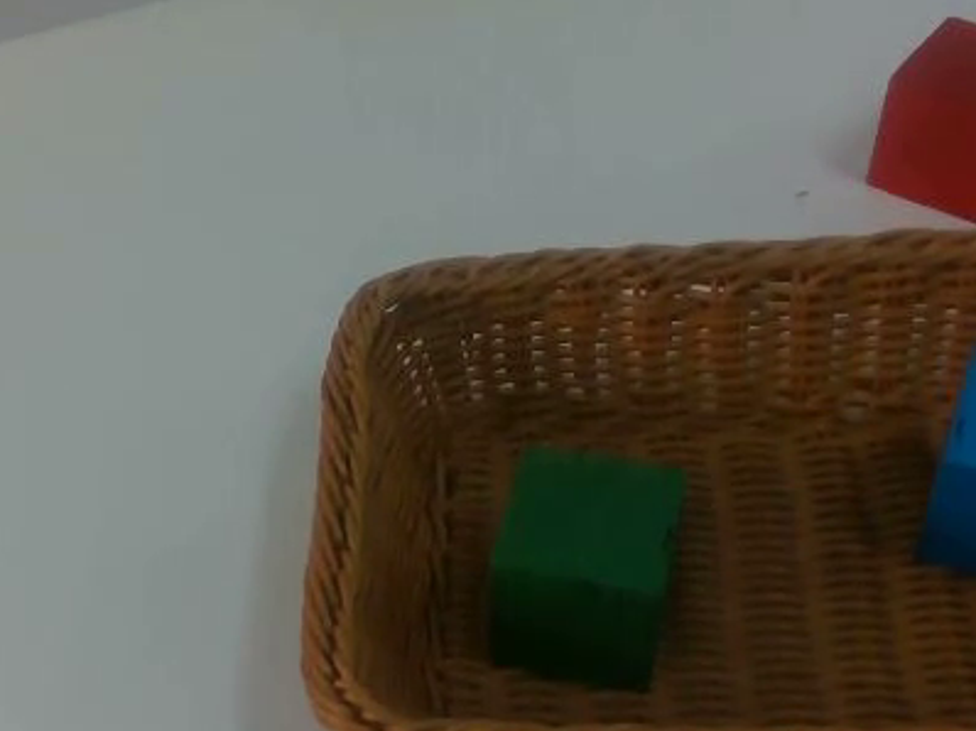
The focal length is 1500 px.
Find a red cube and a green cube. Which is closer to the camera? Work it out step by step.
Red cube: pixel (967, 109), depth ≈ 54.8 cm
Green cube: pixel (584, 545), depth ≈ 42.3 cm
Comparison: 42.3 < 54.8
Closer: green cube
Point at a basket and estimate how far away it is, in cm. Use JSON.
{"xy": [842, 673], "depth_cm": 44.9}
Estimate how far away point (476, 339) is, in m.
0.507
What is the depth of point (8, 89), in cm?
70.7
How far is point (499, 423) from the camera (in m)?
0.522
